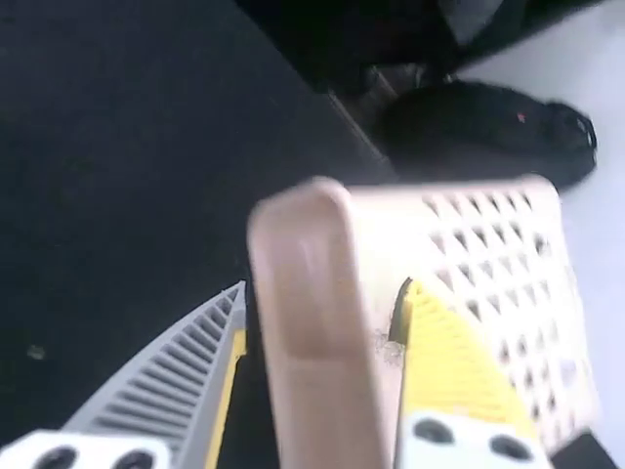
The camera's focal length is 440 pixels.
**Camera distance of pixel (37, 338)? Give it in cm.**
~15.5cm

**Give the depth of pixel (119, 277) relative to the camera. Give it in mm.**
~173mm

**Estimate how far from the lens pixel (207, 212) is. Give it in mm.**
~199mm

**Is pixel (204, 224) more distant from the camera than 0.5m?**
no

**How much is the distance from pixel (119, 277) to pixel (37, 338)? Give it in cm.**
~3.4cm

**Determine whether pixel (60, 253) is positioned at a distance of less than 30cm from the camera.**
yes

